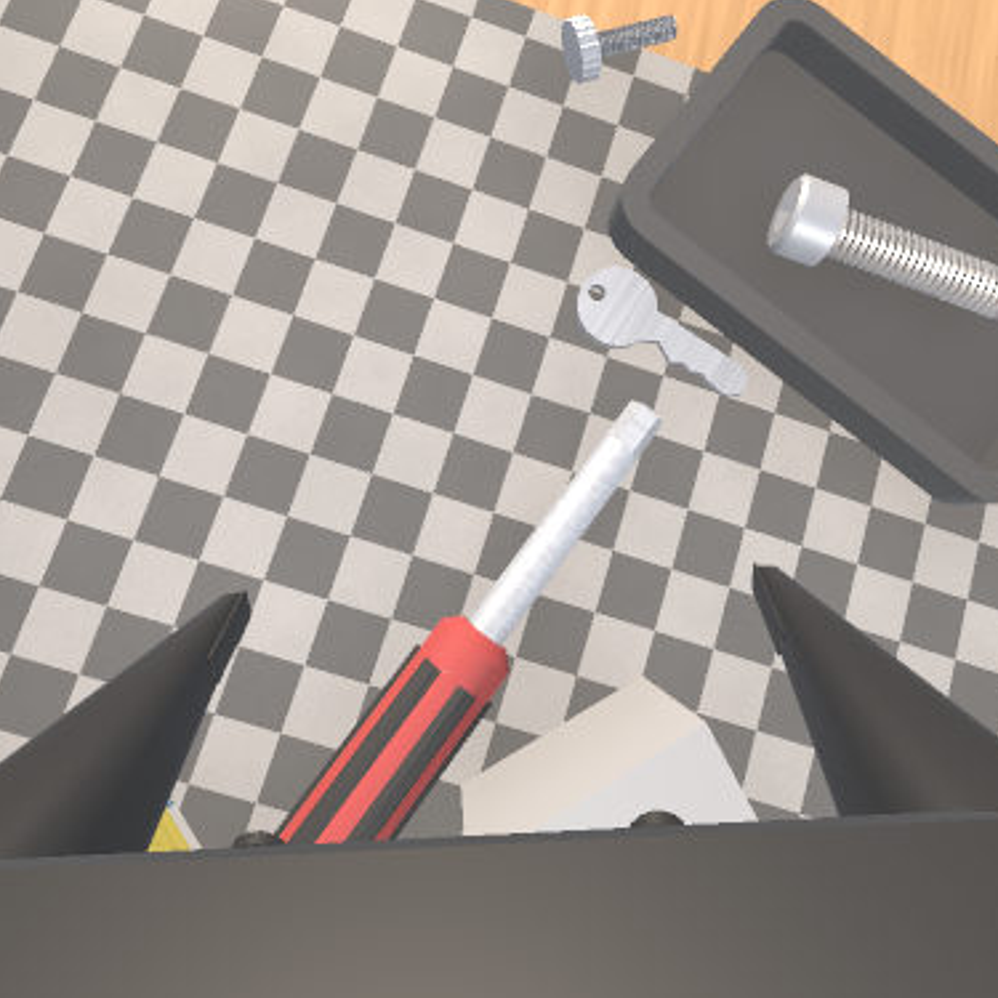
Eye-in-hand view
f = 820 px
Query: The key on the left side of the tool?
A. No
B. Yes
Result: A
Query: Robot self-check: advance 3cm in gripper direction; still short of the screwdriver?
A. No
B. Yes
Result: A
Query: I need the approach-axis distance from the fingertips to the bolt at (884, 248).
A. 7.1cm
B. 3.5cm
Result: A
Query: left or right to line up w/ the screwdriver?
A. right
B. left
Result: B
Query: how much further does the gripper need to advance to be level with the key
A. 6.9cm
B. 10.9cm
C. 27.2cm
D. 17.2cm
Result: A
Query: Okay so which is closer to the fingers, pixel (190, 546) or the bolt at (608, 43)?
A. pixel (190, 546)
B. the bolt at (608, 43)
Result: A
